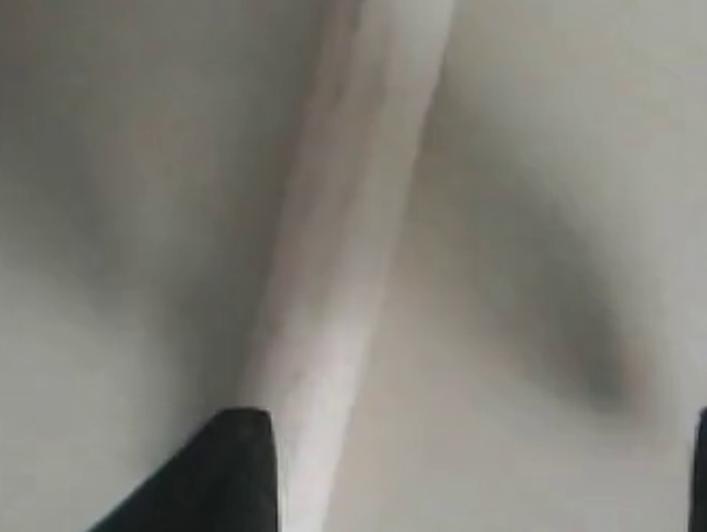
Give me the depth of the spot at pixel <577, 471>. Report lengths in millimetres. That's 140 mm.
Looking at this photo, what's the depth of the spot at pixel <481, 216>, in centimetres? The depth is 14 cm.
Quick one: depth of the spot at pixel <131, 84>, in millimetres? It's roughly 146 mm from the lens.
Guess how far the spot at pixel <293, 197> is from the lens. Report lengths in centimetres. Roughly 14 cm.
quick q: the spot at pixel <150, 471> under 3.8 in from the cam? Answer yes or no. no
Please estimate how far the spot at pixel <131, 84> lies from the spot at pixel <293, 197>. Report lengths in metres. Roughly 0.03 m.
